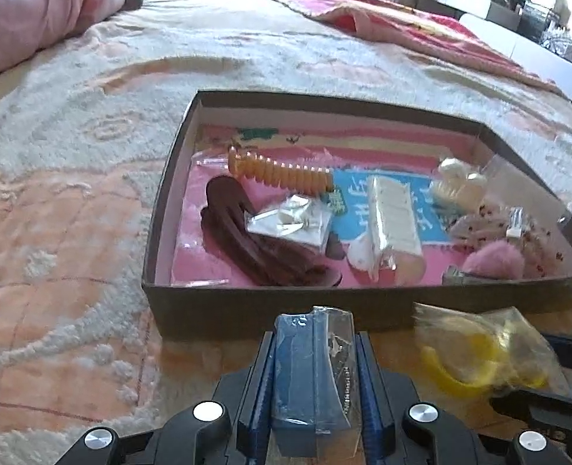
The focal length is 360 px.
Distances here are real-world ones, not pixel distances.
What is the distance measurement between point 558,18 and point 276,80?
2344mm

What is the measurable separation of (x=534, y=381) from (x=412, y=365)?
6.3 centimetres

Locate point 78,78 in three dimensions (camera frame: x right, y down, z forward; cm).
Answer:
(-29.0, -21.7, 41.3)

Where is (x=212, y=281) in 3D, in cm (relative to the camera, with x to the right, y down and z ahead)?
(-4.0, 2.6, 19.2)

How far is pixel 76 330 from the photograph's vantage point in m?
0.158

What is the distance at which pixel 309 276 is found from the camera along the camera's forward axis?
18.1cm

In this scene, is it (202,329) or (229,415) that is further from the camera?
(202,329)

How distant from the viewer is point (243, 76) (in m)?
0.438

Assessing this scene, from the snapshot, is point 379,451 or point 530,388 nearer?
point 379,451

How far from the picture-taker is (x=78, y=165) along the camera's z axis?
0.271 meters

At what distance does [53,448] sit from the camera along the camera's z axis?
109 millimetres

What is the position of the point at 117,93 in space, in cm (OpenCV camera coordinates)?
(-20.6, -17.1, 38.6)

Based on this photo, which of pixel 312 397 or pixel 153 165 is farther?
pixel 153 165

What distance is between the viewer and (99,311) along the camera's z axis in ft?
0.558

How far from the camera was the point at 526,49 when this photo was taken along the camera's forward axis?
1520 mm

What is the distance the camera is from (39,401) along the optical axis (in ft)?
0.407

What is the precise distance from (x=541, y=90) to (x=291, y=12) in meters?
0.749

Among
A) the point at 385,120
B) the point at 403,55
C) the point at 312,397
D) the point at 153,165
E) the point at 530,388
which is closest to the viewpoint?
the point at 312,397

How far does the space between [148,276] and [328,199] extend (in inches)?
5.76

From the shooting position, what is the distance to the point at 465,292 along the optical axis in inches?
6.33

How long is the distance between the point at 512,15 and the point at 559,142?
209.9cm

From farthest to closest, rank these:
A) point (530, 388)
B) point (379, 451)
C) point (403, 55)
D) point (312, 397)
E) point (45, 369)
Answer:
point (403, 55)
point (45, 369)
point (530, 388)
point (312, 397)
point (379, 451)

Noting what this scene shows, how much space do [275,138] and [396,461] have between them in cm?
28.9
